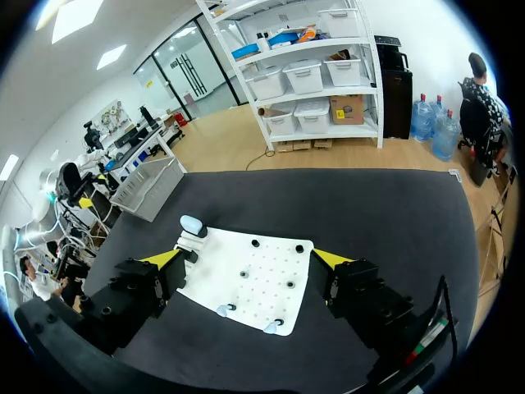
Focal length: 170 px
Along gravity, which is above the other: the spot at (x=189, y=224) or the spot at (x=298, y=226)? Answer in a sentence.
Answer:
Of the spot at (x=189, y=224) and the spot at (x=298, y=226), the spot at (x=189, y=224) is higher.
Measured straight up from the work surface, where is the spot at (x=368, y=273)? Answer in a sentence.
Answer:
Measured up from the work surface, the spot at (x=368, y=273) is at 190 mm.
